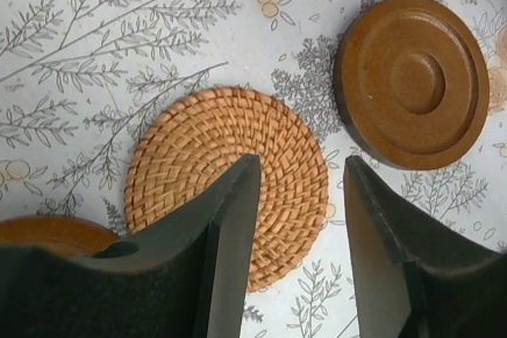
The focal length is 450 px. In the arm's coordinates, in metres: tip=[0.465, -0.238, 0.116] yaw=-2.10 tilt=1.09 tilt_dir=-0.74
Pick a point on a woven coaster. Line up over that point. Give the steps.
Woven coaster: pixel (199, 150)
Spot straight below the gripper: (230, 172)
Gap right in the image ≈ -0.018 m
Gap up in the image ≈ 0.010 m
Image right, in the arm's axes = (cos(yaw), sin(yaw)) = (cos(-2.10), sin(-2.10)) = (-0.505, -0.863)
Image up, in the arm's axes = (-sin(yaw), cos(yaw)) = (0.863, -0.505)
Move = gap right × image right + gap up × image up = -0.018 × (-0.505, -0.863) + 0.010 × (0.863, -0.505) = (0.018, 0.010) m
New position = tip + move = (0.465, -0.238) + (0.018, 0.010) = (0.483, -0.228) m
Distance to move = √(0.018² + 0.010²) = 0.021 m
Already lined up (within 0.02 m)? 0.021 ≥ 0.02, so no
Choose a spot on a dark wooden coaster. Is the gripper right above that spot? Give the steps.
Dark wooden coaster: pixel (413, 97)
Spot straight below the gripper: (230, 172)
Gap right in the image ≈ 0.112 m
Gap up in the image ≈ 0.048 m
Image right, in the arm's axes = (cos(yaw), sin(yaw)) = (cos(-2.10), sin(-2.10)) = (-0.505, -0.863)
Image up, in the arm's axes = (-sin(yaw), cos(yaw)) = (0.863, -0.505)
Move = gap right × image right + gap up × image up = 0.112 × (-0.505, -0.863) + 0.048 × (0.863, -0.505) = (-0.015, -0.121) m
New position = tip + move = (0.465, -0.238) + (-0.015, -0.121) = (0.450, -0.359) m
Distance to move = √((-0.015)² + (-0.121)²) = 0.122 m
Lined up (within 0.02 m)? 0.122 ≥ 0.02, so no
